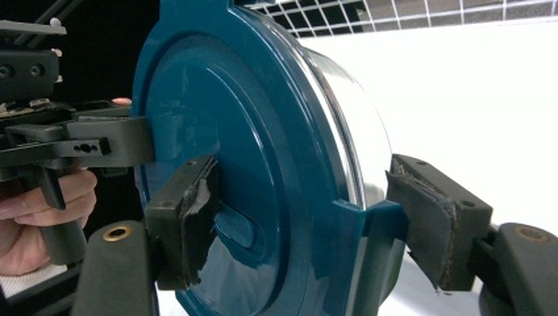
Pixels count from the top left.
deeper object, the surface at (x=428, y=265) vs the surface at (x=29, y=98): The surface at (x=29, y=98)
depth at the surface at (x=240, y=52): 8.3 cm
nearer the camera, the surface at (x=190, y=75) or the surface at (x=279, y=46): The surface at (x=279, y=46)
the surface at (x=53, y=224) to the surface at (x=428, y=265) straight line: 22.1 cm
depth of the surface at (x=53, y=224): 18.8 cm
